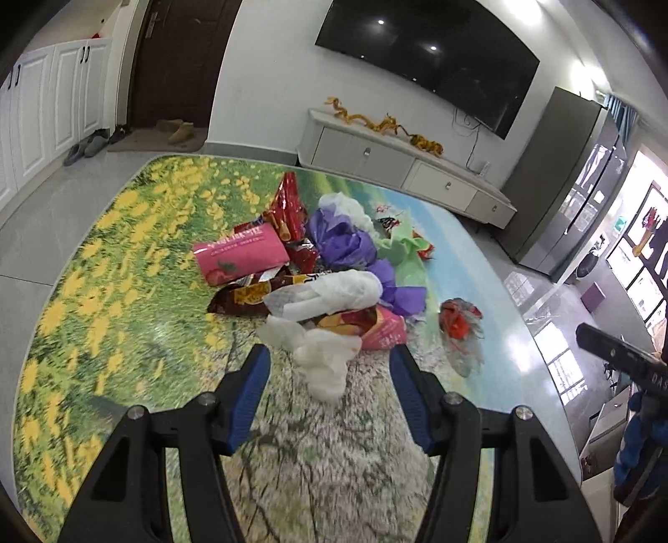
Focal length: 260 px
Q: what is distance of the spot at [458, 130] to the camera
A: Roughly 1487 mm.
Q: Compute the depth of the spot at [450, 246] in camera coordinates.
A: Roughly 383 mm.
Q: From this vantage point, how far off is the spot at [437, 287]?
A: Roughly 290 mm.
Q: Tell me if the spot at [515, 275] is farther away than the spot at [248, 347].
A: Yes.
Q: Depth estimate for the spot at [340, 419], please.
A: Roughly 152 mm.
Q: The spot at [198, 190] — depth?
A: Roughly 278 mm.
Q: Next, the distance between the spot at [450, 246] and the spot at [458, 130].
A: Roughly 1703 mm.
